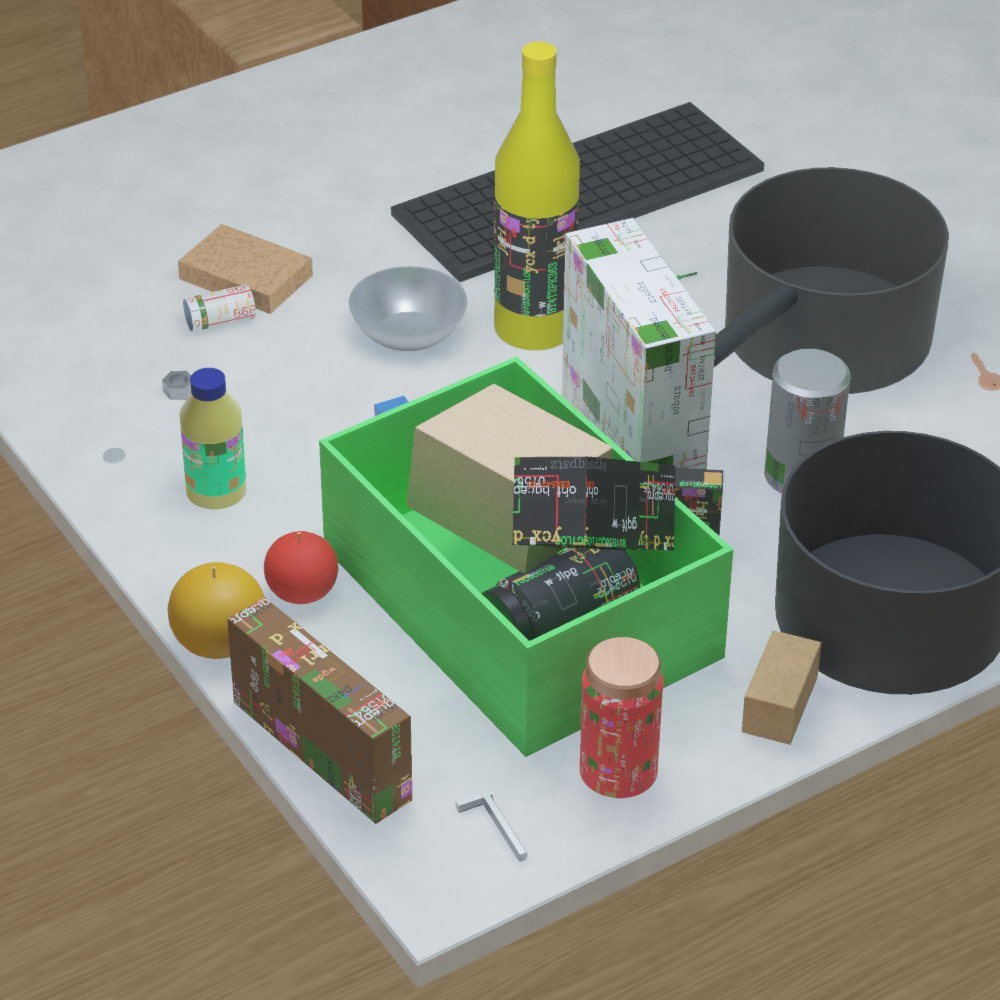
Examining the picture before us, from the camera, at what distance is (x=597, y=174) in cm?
285.3

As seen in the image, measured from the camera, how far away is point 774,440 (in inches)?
97.54

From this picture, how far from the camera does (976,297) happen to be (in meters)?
2.728

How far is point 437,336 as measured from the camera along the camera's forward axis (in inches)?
103.38

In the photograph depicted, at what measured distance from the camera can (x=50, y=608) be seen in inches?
138.06

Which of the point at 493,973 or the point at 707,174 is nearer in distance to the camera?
the point at 707,174

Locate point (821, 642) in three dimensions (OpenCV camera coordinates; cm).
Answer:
(26.0, 11.5, 232.1)

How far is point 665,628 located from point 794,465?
265mm

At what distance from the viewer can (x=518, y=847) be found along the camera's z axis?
7.171 feet

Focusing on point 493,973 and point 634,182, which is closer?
point 634,182

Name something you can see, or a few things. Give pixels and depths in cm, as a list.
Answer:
- bottle (534, 211): 255.9 cm
- jar (563, 589): 231.7 cm

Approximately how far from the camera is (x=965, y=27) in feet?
10.148

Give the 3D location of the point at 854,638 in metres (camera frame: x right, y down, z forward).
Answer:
(0.284, 0.111, 2.295)

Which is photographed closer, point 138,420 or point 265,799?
point 138,420

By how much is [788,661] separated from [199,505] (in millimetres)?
545

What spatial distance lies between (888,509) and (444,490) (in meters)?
0.390

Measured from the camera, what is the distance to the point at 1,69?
4.420 meters

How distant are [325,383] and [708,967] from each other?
0.857 metres
